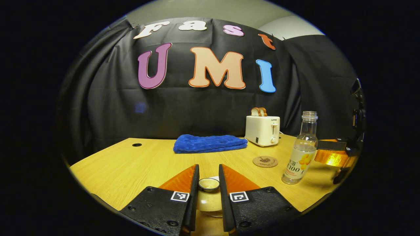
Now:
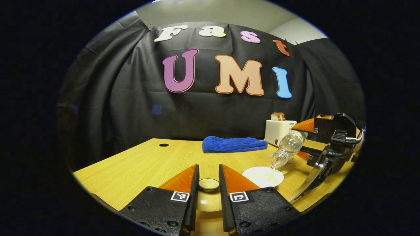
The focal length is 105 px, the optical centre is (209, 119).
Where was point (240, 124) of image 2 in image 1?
[217, 121]
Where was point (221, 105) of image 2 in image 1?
[196, 100]
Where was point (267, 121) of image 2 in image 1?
[247, 117]
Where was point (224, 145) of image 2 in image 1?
[197, 144]
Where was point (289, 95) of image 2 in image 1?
[273, 89]
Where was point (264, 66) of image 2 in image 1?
[246, 58]
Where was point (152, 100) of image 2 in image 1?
[126, 98]
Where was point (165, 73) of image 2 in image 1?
[139, 70]
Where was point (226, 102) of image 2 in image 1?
[201, 97]
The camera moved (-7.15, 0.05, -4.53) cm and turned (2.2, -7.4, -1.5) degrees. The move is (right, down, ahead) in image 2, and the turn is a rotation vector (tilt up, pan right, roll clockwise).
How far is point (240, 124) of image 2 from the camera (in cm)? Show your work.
Same point in image 1: (217, 121)
Lens distortion: small
With the camera's turn undone = (217, 121) rotated by (-2.2, 7.4, 1.5) degrees = (231, 126)
Disparity in x = 231 - 240 = -9 px, too small to triangulate
Estimated depth: about 64.6 cm
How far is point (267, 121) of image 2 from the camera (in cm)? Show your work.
Same point in image 1: (247, 117)
Lens distortion: too large to triangulate
Estimated depth: about 61.7 cm
